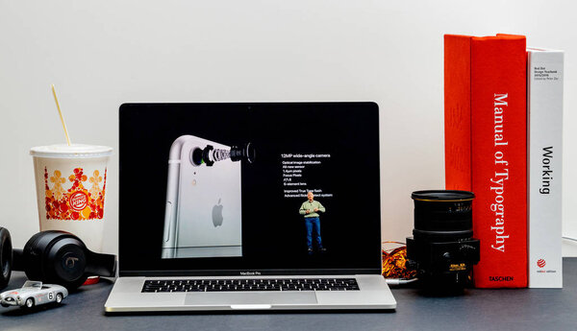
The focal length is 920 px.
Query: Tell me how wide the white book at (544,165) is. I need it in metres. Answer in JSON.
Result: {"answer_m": 0.040}
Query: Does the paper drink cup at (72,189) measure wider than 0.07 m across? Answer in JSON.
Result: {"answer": true}
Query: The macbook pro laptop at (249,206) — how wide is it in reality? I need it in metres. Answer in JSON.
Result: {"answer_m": 0.342}
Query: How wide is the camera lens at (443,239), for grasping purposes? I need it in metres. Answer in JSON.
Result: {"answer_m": 0.090}
